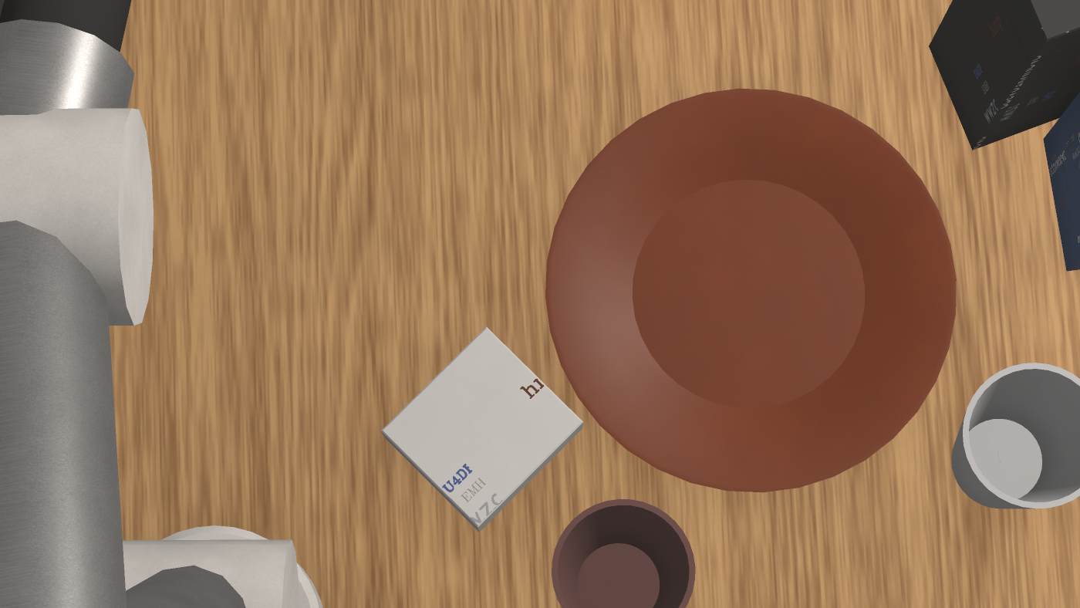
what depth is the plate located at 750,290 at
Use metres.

1.35 m.

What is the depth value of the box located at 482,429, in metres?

1.32 m.

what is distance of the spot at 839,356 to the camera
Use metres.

1.35 m.

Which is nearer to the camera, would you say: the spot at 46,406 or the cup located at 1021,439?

The spot at 46,406.

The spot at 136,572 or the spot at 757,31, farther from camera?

The spot at 757,31.

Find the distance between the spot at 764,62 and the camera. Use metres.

1.38 m.

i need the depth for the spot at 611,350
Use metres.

1.34 m.

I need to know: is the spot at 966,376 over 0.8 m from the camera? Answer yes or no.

Yes.

